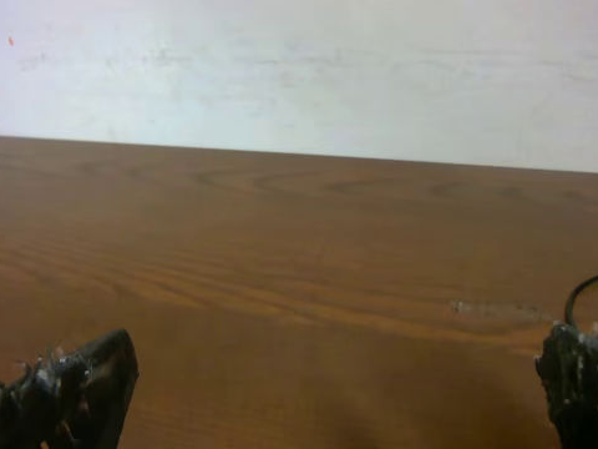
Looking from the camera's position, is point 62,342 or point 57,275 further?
point 57,275

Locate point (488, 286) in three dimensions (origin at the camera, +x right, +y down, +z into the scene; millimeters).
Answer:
(171, 55, 351)

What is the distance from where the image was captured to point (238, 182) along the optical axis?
56.8 centimetres

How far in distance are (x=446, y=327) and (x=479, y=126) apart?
0.343m

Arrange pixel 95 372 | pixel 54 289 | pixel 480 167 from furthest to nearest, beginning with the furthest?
pixel 480 167, pixel 54 289, pixel 95 372

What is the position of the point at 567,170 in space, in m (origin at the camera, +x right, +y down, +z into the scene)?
(0.378, -0.076, 0.537)

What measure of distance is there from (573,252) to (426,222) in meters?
0.149

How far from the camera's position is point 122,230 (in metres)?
0.481

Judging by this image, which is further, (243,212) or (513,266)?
(243,212)

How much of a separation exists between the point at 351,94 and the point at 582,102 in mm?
303

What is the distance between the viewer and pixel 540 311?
321mm

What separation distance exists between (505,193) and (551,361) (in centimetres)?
45.6

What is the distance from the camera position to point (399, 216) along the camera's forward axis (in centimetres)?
46.4

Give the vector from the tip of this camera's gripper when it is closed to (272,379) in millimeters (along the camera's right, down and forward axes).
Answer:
(-26, 76, 196)

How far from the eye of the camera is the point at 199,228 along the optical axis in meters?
0.471

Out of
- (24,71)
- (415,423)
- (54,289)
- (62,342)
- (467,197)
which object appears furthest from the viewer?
(24,71)

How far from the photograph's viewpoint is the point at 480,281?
35.8 cm

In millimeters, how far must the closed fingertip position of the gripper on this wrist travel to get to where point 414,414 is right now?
196

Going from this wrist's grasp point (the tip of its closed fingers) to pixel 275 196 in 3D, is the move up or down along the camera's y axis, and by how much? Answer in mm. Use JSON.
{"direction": "up", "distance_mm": 71}

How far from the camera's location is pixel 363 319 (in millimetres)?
330

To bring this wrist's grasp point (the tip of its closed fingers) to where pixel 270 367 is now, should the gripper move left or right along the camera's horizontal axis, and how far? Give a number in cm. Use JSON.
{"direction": "left", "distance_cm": 2.7}

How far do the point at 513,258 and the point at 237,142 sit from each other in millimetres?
455

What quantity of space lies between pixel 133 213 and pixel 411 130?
39.1 centimetres

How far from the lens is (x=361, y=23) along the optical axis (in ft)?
1.708

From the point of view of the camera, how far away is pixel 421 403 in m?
0.262

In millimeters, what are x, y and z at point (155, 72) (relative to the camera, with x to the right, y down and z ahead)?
(-223, -237, 647)

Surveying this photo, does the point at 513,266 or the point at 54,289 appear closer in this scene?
the point at 513,266
